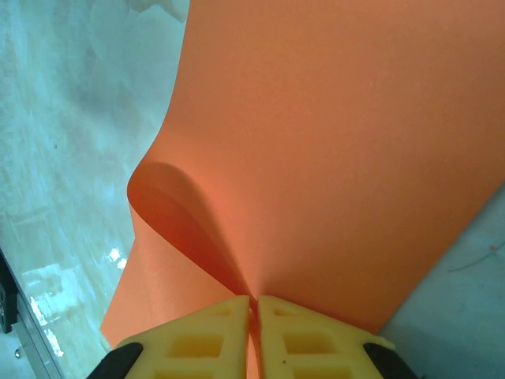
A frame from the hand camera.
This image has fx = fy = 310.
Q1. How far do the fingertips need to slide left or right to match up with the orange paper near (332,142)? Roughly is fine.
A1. Right by 2 centimeters.

